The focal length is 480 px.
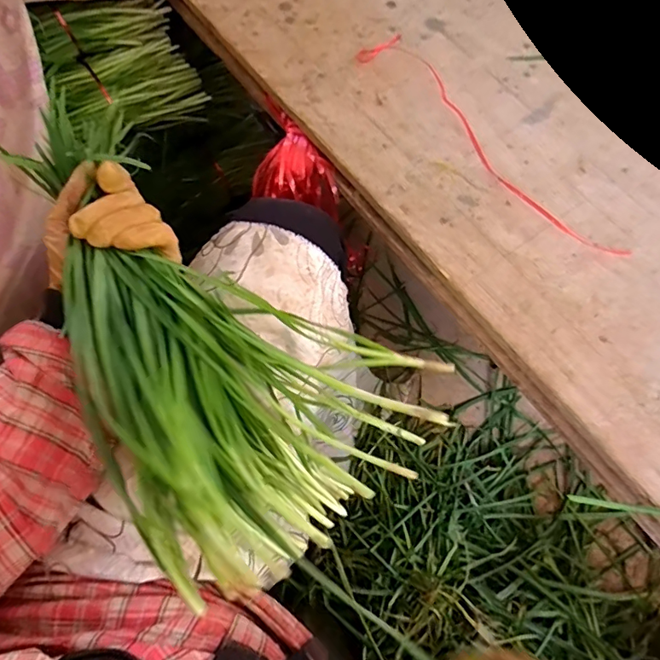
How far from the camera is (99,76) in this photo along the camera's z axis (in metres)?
0.590

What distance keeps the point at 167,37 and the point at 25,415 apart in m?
0.510

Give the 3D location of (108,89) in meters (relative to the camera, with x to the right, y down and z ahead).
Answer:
(-0.275, -0.299, 0.594)

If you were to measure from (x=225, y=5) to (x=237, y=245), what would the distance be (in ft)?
1.063

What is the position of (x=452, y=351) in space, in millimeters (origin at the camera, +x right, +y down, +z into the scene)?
(203, 36, 795)

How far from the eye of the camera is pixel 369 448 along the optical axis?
693mm

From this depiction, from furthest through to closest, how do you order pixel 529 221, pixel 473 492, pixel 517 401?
pixel 517 401
pixel 473 492
pixel 529 221

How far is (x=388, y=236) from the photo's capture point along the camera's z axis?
0.441m

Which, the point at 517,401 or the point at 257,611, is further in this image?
the point at 517,401

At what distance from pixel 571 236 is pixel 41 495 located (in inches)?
17.75

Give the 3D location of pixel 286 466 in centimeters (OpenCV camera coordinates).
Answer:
(-3.0, 9.3, 32.6)

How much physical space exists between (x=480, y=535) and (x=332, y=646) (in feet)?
0.798

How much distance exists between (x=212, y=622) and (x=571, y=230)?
1.365 feet

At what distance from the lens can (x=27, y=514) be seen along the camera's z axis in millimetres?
295

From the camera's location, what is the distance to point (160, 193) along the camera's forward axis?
70.5cm

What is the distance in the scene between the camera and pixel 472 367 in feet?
2.573

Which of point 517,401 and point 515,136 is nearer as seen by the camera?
point 515,136

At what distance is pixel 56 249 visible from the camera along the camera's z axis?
333 mm

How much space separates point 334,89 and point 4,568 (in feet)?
1.551

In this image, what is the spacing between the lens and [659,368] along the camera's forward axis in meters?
0.378

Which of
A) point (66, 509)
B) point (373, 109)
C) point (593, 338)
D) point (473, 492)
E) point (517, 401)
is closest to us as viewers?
point (66, 509)

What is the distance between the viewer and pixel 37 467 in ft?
0.971

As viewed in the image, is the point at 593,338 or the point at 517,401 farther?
the point at 517,401
